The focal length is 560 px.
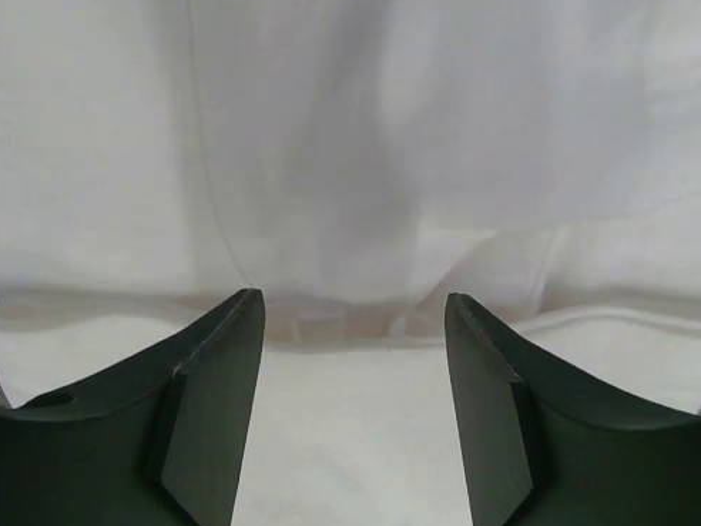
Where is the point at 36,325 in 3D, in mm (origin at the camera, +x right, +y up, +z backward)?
(-114, -23, -204)

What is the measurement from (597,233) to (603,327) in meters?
0.038

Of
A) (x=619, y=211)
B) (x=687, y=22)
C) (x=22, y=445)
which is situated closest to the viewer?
(x=22, y=445)

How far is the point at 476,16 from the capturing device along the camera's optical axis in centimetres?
15.6

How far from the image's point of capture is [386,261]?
0.190 meters

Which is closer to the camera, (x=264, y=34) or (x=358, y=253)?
(x=264, y=34)

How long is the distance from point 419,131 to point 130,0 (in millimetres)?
92

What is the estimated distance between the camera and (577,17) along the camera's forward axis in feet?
0.511

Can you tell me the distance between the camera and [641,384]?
21.2 cm

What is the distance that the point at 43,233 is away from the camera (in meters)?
0.187

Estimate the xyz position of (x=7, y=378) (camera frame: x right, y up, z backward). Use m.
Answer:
(-0.129, -0.043, -0.212)

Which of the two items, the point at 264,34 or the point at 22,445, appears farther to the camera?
the point at 264,34

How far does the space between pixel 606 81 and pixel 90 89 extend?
0.155 metres

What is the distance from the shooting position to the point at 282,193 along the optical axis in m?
0.180

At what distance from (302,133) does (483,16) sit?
6.3 cm

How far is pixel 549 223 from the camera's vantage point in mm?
184

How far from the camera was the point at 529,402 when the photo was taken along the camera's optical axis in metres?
0.079

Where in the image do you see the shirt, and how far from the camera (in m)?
(359, 109), 0.168 m
